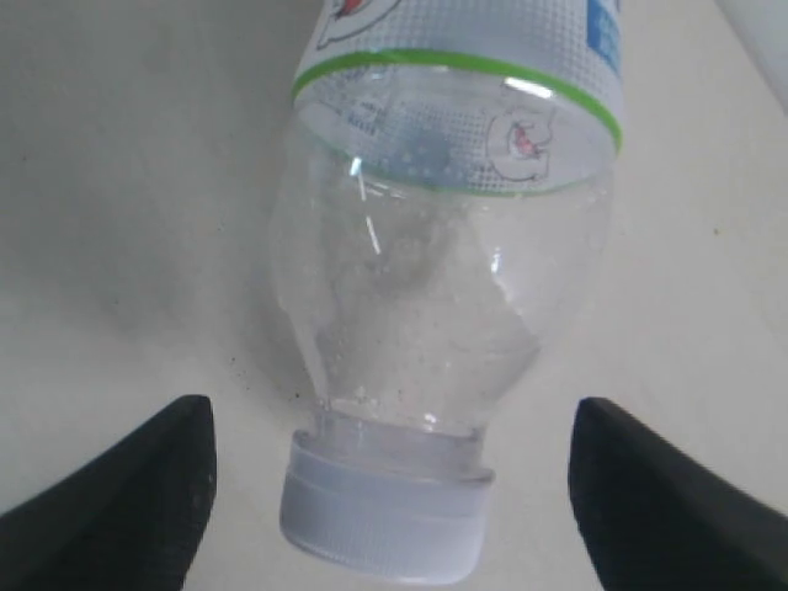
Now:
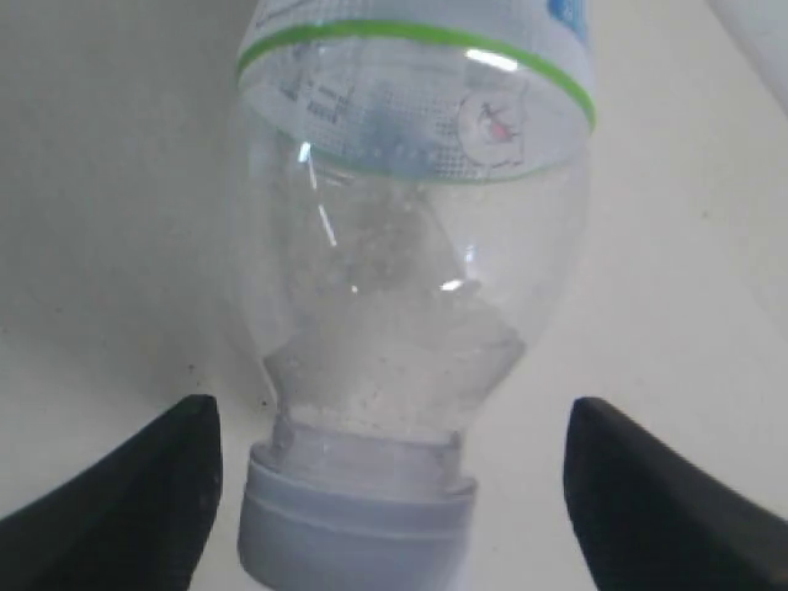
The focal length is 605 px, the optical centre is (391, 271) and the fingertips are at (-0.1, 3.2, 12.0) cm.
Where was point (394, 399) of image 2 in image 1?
[424, 393]
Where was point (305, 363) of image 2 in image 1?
[346, 358]
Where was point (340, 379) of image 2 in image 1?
[376, 375]
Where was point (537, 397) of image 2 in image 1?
[551, 399]
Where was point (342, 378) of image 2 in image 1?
[378, 373]
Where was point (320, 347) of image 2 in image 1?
[359, 345]
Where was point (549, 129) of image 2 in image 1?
[576, 149]
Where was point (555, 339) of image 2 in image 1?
[571, 345]
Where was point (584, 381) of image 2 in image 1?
[594, 384]
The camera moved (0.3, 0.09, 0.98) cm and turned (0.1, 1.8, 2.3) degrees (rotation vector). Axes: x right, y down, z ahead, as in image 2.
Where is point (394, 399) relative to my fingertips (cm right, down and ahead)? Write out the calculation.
Same point in image 1: (424, 393)
Lens distortion: small
With the camera's turn undone = (424, 393) rotated by (-0.1, -1.8, -2.3) degrees = (410, 393)
Parallax in x = 410 - 394 = 16 px
Pixels from centre = 410 - 391 = 19 px
Depth = (focal length * move right - pixels from centre * move ahead) / parallax = (605 * 0.3 - 19 * 0.98) / 16 = (181.5 - 18.62) / 16 = 162.88 / 16 = 10.2 cm
Right of the camera = (x - centre x) * depth / focal length = (394 - 391) * 10.2 / 605 = 0.1 cm
Down from the camera = (y - centre y) * depth / focal length = (399 - 271) * 10.2 / 605 = 2.2 cm
Offset = (right, down, depth) - fingertips = (0.1, 2.2, 10.2) - (-0.1, 3.2, 12.0) = (0.2, -1.0, -1.8) cm
Between the fingers? maybe
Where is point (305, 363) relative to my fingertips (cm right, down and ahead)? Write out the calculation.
Same point in image 1: (346, 358)
Lens distortion: small
With the camera's turn undone = (346, 358) rotated by (-0.1, -1.8, -2.3) degrees = (330, 361)
Parallax in x = 330 - 305 = 25 px
Pixels from centre = 330 - 391 = -61 px
Depth = (focal length * move right - pixels from centre * move ahead) / parallax = (605 * 0.3 - (-61) * 0.98) / 25 = (181.5 - (-59.78)) / 25 = 241.28 / 25 = 9.7 cm
Right of the camera = (x - centre x) * depth / focal length = (305 - 391) * 9.7 / 605 = -1.4 cm
Down from the camera = (y - centre y) * depth / focal length = (363 - 271) * 9.7 / 605 = 1.5 cm
Offset = (right, down, depth) - fingertips = (-1.4, 1.5, 9.7) - (-0.1, 3.2, 12.0) = (-1.3, -1.7, -2.3) cm
Between the fingers? no
